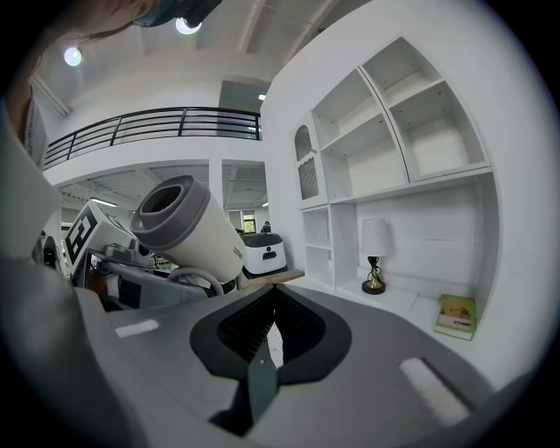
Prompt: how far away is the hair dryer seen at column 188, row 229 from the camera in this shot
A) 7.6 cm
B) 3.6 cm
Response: A

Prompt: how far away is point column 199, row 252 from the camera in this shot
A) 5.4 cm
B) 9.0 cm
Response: B

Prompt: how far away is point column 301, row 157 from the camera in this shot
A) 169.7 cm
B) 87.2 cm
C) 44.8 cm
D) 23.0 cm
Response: B

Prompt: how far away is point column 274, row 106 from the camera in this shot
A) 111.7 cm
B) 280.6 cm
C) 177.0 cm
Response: C

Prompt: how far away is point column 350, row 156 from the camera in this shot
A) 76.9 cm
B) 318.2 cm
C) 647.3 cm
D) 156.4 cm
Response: A

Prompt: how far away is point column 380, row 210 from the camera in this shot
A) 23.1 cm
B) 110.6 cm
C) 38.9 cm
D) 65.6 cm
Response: D

